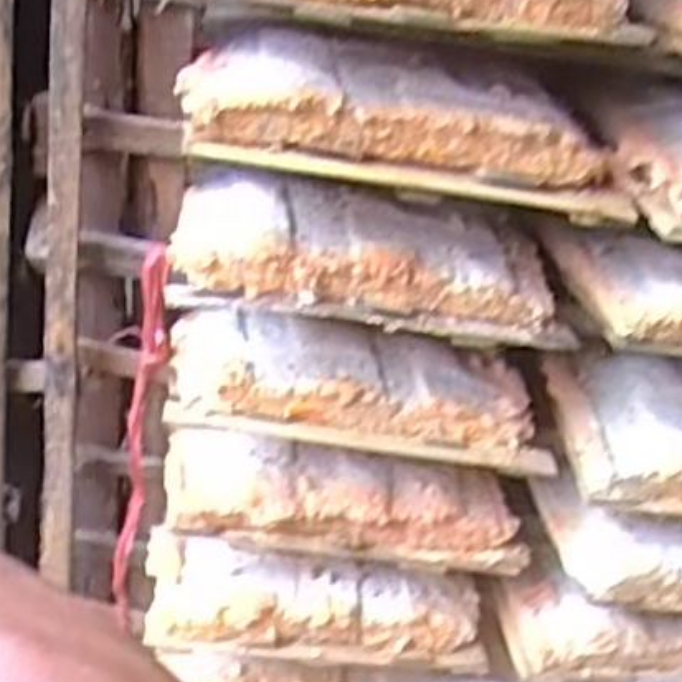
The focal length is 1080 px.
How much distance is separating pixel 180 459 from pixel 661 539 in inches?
12.09

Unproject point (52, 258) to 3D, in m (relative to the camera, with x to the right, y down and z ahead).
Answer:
(-0.173, -0.049, 0.649)

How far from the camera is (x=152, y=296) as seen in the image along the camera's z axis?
26.85 inches

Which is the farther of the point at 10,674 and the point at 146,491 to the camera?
the point at 146,491

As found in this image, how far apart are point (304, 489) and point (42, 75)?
0.960 ft

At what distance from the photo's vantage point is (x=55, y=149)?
0.62m

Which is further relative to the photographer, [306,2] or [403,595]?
[403,595]

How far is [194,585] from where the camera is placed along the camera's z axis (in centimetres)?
72.7

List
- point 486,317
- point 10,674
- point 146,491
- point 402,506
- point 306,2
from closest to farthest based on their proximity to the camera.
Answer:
point 10,674
point 306,2
point 486,317
point 402,506
point 146,491

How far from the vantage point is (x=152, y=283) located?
0.67 metres

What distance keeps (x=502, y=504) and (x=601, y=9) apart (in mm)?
334

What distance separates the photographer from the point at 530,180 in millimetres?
577

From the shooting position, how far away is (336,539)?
0.68m

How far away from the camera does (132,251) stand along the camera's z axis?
668 mm

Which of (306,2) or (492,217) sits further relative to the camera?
(492,217)

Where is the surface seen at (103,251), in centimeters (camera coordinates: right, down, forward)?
(-14.7, -5.5, 67.2)

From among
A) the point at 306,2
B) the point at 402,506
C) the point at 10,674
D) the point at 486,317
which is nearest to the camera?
the point at 10,674

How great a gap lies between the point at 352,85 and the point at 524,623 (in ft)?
1.24

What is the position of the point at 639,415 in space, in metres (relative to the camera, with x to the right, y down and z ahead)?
(0.188, 0.047, 0.680)

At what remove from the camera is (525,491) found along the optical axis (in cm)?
75.0

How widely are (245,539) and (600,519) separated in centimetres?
22.7

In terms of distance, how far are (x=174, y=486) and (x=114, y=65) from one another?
258mm

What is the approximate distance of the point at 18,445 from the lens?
2.385 feet
